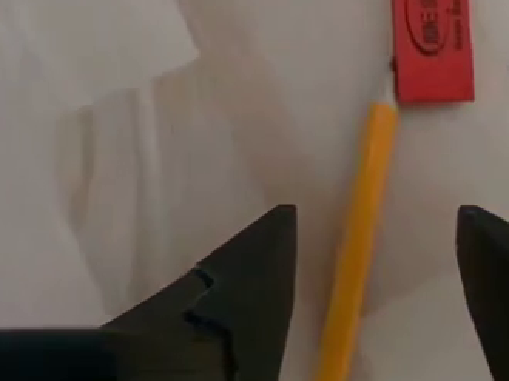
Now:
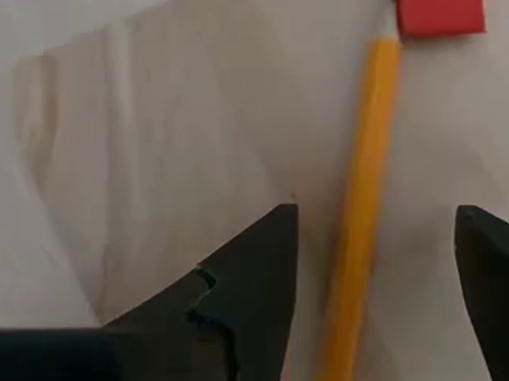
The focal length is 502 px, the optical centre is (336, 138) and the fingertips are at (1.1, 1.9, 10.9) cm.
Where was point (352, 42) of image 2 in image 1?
[352, 104]
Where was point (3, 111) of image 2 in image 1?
[48, 160]
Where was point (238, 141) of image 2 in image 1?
[247, 188]
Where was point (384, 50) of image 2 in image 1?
[382, 111]
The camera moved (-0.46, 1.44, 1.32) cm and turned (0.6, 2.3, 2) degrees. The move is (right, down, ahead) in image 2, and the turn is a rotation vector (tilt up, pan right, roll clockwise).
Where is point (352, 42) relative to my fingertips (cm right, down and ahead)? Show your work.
Match in image 1: (352, 104)
Lens distortion: small
Without the rotation = (352, 104) rotated by (-0.6, -2.3, -2) degrees = (331, 109)
Disparity in y = 109 - 42 = 67 px
Pixels from centre = 109 - 138 = -29 px
Depth = (focal length * move down - pixels from centre * move ahead) / disparity = (502 * 1.44 - (-29) * 1.32) / 67 = (722.88 - (-38.28)) / 67 = 761.16 / 67 = 11.4 cm
Right of the camera = (x - centre x) * depth / focal length = (352 - 336) * 11.4 / 502 = 0.4 cm
Down from the camera = (y - centre y) * depth / focal length = (42 - 138) * 11.4 / 502 = -2.2 cm
From the fingertips = (right, down, depth) - fingertips = (0.4, -2.2, 11.4) - (1.1, 1.9, 10.9) = (-0.7, -4.1, 0.5) cm
If I closed now, would that point be between the fingertips? no
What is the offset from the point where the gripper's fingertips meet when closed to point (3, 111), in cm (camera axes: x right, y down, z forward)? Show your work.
Match in image 1: (48, 160)
Lens distortion: small
Without the rotation = (48, 160) rotated by (-0.6, -2.3, -2) degrees = (21, 177)
Disparity in y = 177 - 111 = 66 px
Pixels from centre = 177 - 138 = 39 px
Depth = (focal length * move down - pixels from centre * move ahead) / disparity = (502 * 1.44 - 39 * 1.32) / 66 = (722.88 - 51.48) / 66 = 671.4 / 66 = 10.2 cm
Right of the camera = (x - centre x) * depth / focal length = (3 - 336) * 10.2 / 502 = -6.8 cm
Down from the camera = (y - centre y) * depth / focal length = (111 - 138) * 10.2 / 502 = -0.5 cm
From the fingertips = (right, down, depth) - fingertips = (-6.8, -0.5, 10.2) - (1.1, 1.9, 10.9) = (-7.9, -2.4, -0.7) cm
If I closed now, would that point be between the fingertips? no
